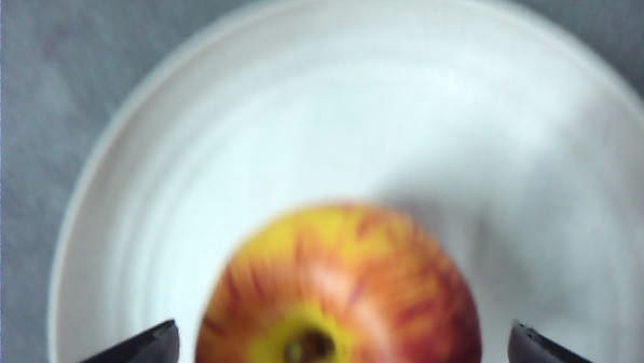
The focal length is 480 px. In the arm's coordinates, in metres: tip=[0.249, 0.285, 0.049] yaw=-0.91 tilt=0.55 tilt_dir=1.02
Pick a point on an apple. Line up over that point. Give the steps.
Apple: pixel (339, 344)
Going straight down, the gripper lands at: (353, 333)
Gap right in the picture ≈ 0.003 m
Gap up in the picture ≈ -0.001 m
Picture right, in the arm's axes = (cos(yaw), sin(yaw)) = (cos(-0.91), sin(-0.91)) = (0.614, -0.790)
Picture up, in the arm's axes = (-sin(yaw), cos(yaw)) = (0.790, 0.614)
Move = gap right × picture right + gap up × picture up = 0.003 × (0.614, -0.790) + (-0.001) × (0.790, 0.614) = (0.001, -0.003) m
New position = tip + move = (0.249, 0.285) + (0.001, -0.003) = (0.250, 0.282) m
Length of the move = √(0.001² + (-0.003)²) = 0.003 m
Lined up already (within 0.02 m)? 0.003 < 0.02, so yes
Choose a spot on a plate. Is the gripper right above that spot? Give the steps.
Plate: pixel (324, 111)
Going straight down, the gripper lands at: (353, 333)
Gap right in the picture ≈ -0.016 m
Gap up in the picture ≈ 0.073 m
Picture right, in the arm's axes = (cos(yaw), sin(yaw)) = (cos(-0.91), sin(-0.91)) = (0.614, -0.790)
Picture up, in the arm's axes = (-sin(yaw), cos(yaw)) = (0.790, 0.614)
Move = gap right × picture right + gap up × picture up = -0.016 × (0.614, -0.790) + 0.073 × (0.790, 0.614) = (0.048, 0.057) m
New position = tip + move = (0.249, 0.285) + (0.048, 0.057) = (0.297, 0.342) m
Length of the move = √(0.048² + 0.057²) = 0.075 m
Lined up (within 0.02 m)? 0.075 ≥ 0.02, so no
